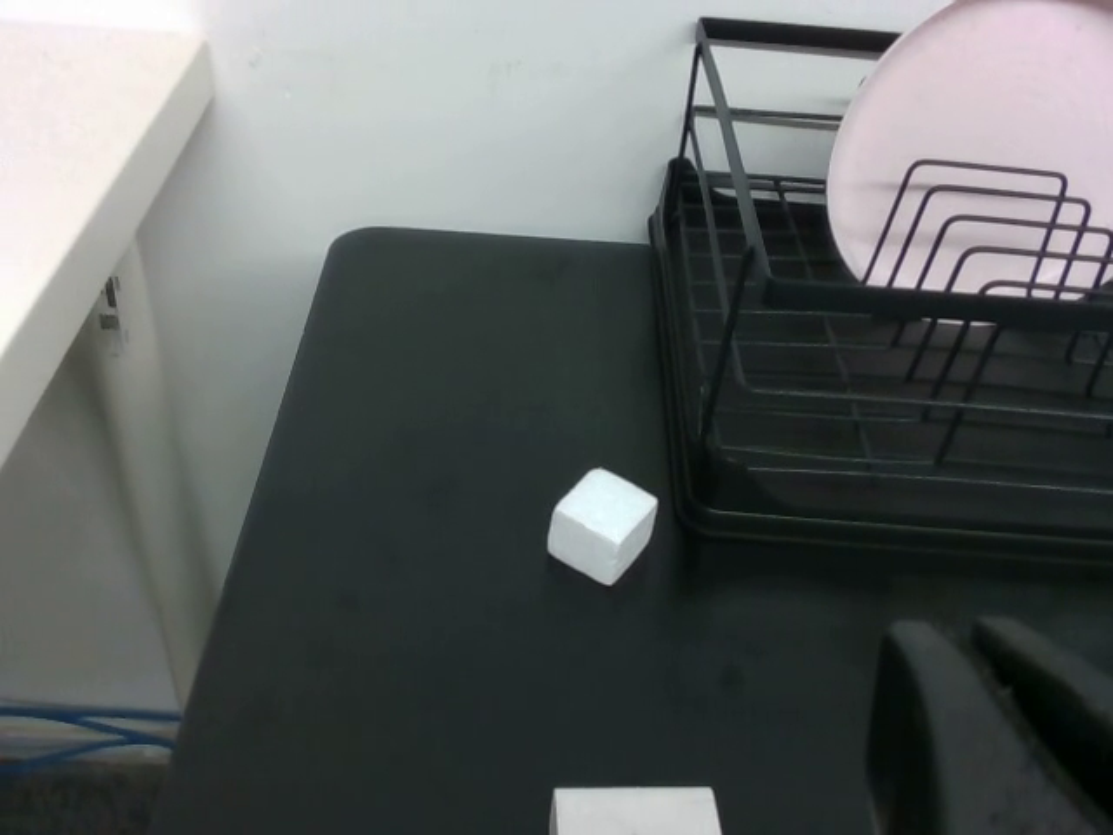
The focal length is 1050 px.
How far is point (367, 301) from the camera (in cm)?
65.1
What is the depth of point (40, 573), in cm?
90.8
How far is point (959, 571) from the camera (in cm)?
50.9
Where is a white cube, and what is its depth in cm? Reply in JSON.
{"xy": [600, 529], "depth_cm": 47.8}
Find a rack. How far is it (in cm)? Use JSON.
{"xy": [887, 409], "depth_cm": 58.5}
